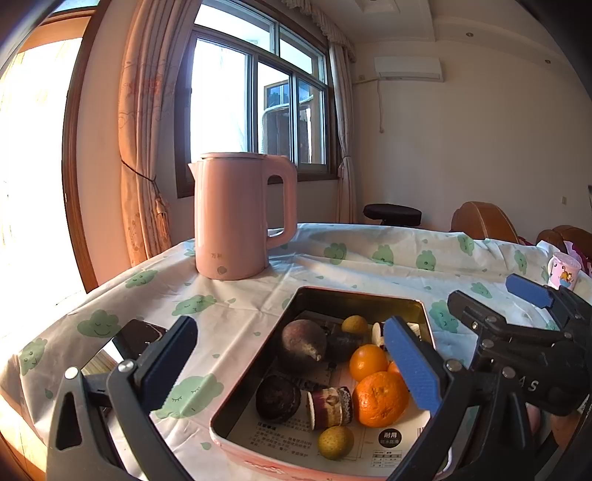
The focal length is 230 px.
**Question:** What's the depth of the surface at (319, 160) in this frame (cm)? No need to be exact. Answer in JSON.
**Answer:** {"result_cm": 220}

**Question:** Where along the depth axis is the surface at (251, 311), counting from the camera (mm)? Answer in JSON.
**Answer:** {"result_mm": 290}

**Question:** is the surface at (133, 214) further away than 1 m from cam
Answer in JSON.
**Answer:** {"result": false}

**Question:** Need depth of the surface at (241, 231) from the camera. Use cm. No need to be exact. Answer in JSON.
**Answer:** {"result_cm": 37}

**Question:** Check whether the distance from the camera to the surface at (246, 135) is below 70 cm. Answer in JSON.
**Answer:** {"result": false}

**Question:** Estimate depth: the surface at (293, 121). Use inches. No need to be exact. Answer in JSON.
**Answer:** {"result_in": 66}

